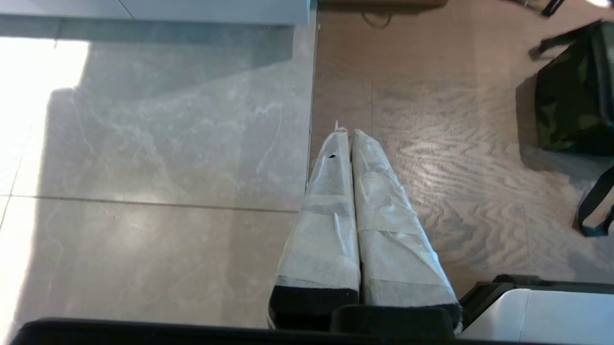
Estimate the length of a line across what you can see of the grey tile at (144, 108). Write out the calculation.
Physical size ≈ 58.3 cm
Opposite edges: (48, 103), (309, 118)
Size in pixels = √((309 - 48)² + (118 - 103)²) = 261 px
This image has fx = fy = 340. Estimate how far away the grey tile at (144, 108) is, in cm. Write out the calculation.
Distance = focal length · physical size / size in pixels = 340 · 58.3 / 261 = 75.9 cm
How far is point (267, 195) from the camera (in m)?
0.688
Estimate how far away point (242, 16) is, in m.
0.651
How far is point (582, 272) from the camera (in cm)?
64.5
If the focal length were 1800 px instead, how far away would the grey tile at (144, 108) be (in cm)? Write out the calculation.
Distance = focal length · physical size / size in pixels = 1800 · 58.3 / 261 = 402.1 cm
